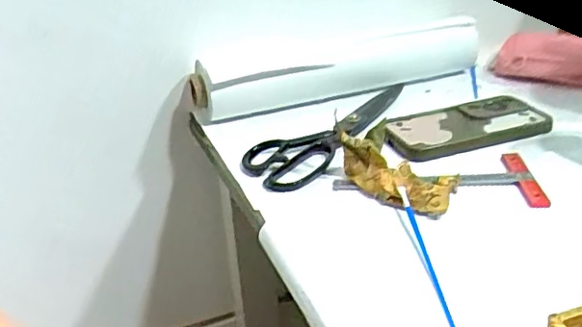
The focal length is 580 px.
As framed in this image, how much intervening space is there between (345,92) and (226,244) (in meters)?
0.260

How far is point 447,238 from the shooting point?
461 millimetres

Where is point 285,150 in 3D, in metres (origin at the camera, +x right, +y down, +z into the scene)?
(-0.005, -0.012, 0.552)

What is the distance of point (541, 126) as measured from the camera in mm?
570

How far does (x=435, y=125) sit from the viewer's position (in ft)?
1.939

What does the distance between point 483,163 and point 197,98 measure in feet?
1.032

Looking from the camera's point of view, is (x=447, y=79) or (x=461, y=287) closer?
(x=461, y=287)

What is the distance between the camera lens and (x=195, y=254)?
79.7cm

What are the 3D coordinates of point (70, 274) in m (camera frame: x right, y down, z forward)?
(-0.282, 0.143, 0.747)

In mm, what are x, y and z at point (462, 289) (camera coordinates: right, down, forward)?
(143, 105, 485)

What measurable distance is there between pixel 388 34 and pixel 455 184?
218 mm

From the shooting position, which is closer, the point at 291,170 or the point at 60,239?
the point at 291,170

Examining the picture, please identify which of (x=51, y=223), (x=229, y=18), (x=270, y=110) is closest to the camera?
(x=229, y=18)

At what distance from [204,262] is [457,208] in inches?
16.79

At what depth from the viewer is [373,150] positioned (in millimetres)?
490

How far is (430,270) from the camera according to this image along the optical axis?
1.595 ft

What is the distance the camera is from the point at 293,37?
537 mm

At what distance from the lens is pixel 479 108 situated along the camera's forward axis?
59.6 cm

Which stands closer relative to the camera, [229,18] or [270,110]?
[229,18]

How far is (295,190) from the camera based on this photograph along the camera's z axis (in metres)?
0.503

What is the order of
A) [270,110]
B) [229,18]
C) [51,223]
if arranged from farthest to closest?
1. [51,223]
2. [270,110]
3. [229,18]

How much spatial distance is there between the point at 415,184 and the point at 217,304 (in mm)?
434

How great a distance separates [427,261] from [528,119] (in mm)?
195
